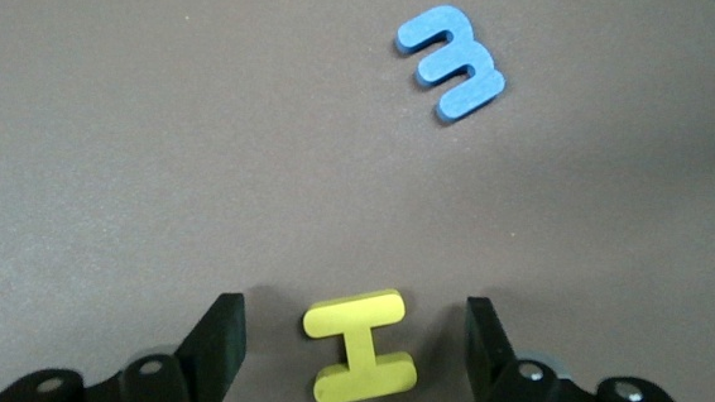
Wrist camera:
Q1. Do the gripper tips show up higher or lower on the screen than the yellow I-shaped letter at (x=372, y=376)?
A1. higher

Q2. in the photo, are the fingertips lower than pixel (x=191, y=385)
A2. no

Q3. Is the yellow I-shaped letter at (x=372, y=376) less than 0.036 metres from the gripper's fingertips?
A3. yes

